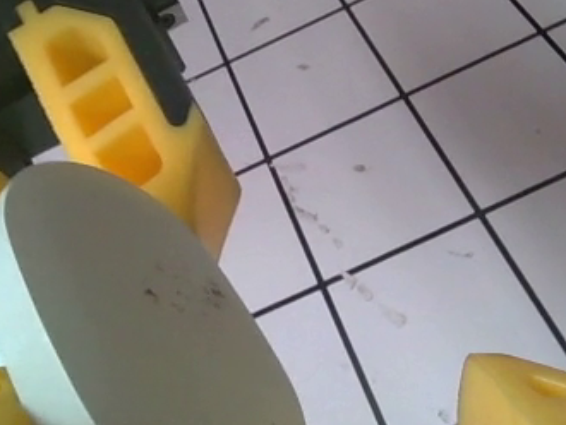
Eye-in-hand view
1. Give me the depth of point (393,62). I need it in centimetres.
46.8cm
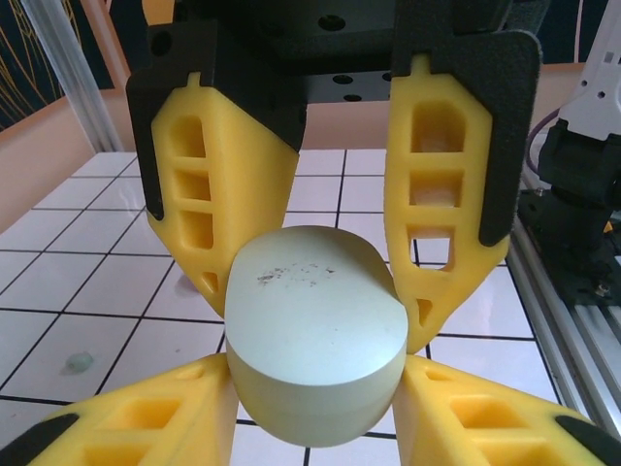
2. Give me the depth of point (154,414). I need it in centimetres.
6.9cm
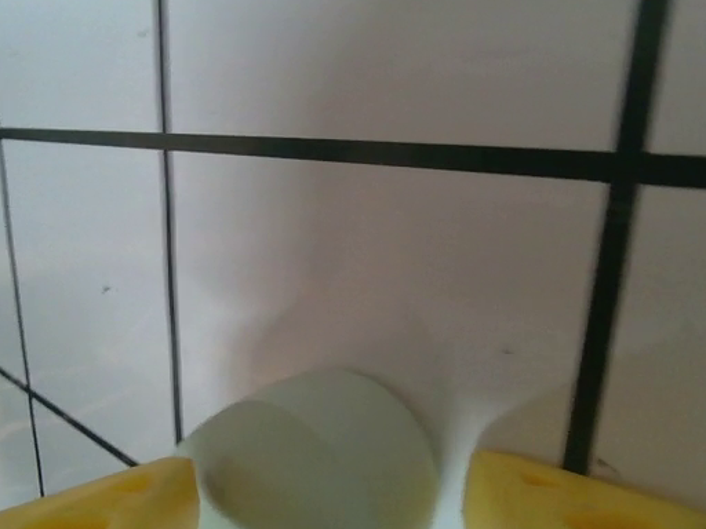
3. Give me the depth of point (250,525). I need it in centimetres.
8.8cm
